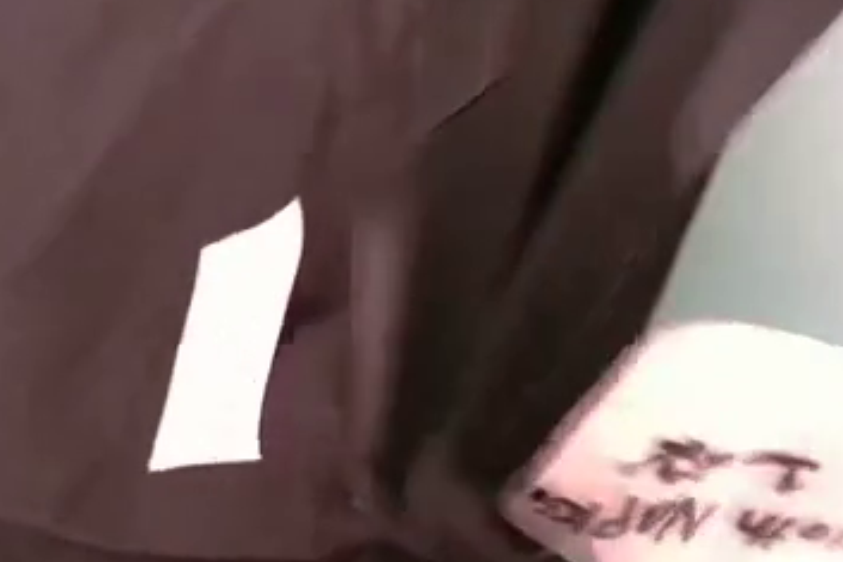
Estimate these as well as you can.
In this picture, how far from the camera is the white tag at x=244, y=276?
Approximately 15.1 cm.
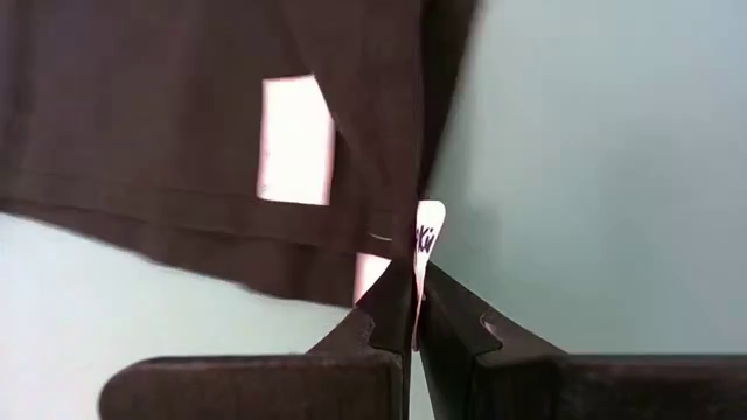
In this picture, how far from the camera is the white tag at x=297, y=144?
Approximately 14.4 cm.
